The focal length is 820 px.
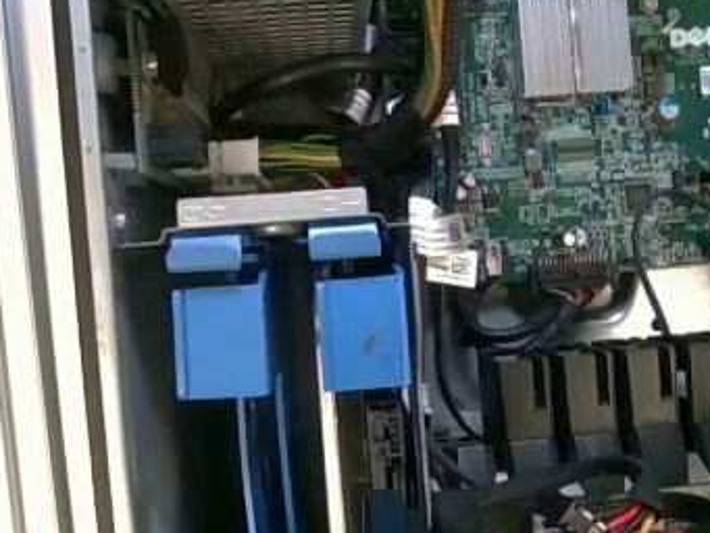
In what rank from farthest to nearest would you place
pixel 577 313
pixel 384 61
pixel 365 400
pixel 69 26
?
pixel 577 313 > pixel 384 61 > pixel 365 400 > pixel 69 26

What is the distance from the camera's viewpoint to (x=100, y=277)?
0.581ft

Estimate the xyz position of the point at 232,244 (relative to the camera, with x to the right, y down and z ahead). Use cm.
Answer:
(-2.8, -0.5, 18.9)

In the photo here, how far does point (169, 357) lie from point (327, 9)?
102 mm

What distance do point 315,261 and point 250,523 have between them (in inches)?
3.00

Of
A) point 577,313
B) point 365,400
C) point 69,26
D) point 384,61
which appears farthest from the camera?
point 577,313

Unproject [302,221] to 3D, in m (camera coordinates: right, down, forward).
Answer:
(-0.012, -0.011, 0.195)

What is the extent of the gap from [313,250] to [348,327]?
0.066 feet

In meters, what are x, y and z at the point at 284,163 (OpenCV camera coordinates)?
(-0.022, -0.032, 0.253)

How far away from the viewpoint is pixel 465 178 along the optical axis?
0.319 m

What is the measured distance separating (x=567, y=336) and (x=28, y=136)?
0.243 meters

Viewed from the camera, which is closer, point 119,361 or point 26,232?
point 119,361

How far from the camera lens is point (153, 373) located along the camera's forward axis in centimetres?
20.3

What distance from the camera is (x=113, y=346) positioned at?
177 mm

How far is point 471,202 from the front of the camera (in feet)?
1.092

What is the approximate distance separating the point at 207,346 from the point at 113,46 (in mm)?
76

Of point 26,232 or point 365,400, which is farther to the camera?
point 26,232

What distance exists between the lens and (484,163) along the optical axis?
0.332 m

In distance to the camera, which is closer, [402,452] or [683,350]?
[402,452]

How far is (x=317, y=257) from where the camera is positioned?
0.621 ft

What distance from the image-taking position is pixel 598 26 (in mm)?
323

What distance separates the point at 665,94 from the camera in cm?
33.3

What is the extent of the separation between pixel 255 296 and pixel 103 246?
0.119 feet
